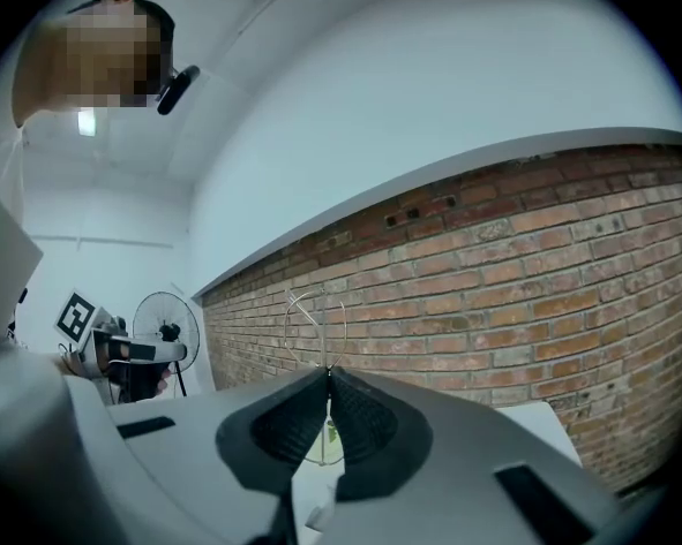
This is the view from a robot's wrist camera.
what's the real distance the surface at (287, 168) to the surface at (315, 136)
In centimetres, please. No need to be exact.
17
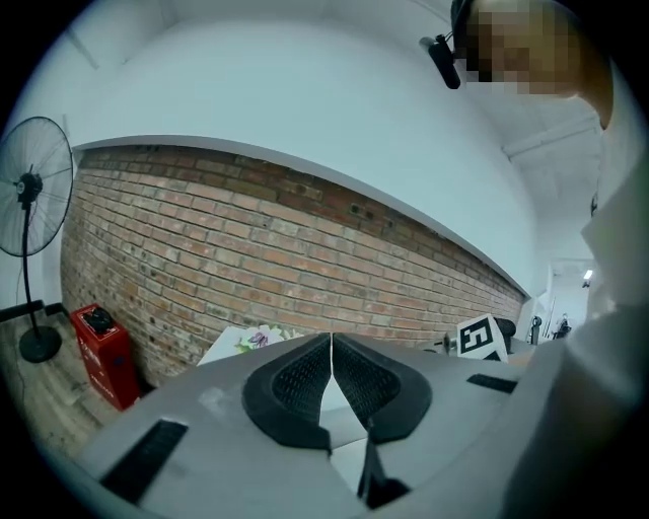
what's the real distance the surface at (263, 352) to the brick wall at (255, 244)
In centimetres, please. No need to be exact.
56
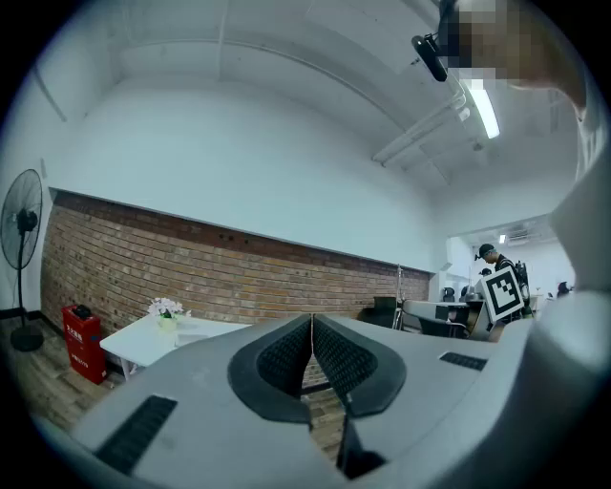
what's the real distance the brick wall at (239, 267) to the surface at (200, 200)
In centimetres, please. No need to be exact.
55
